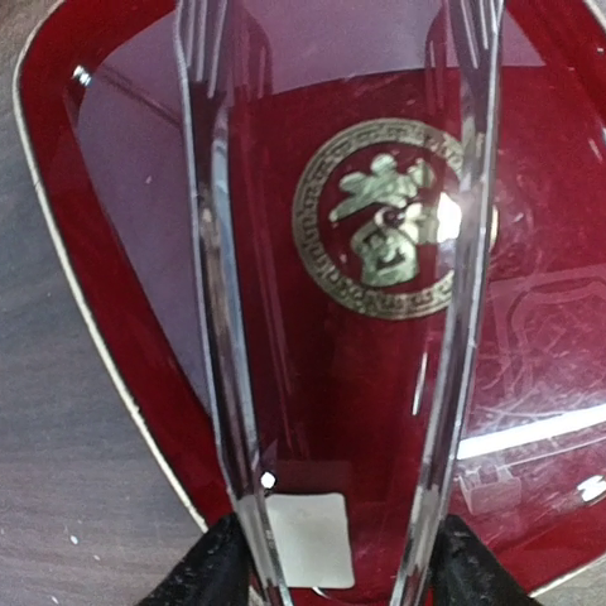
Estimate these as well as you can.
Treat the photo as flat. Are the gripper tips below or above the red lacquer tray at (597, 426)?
below

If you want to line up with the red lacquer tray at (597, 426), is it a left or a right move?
right

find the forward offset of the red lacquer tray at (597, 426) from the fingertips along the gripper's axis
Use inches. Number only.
1.0

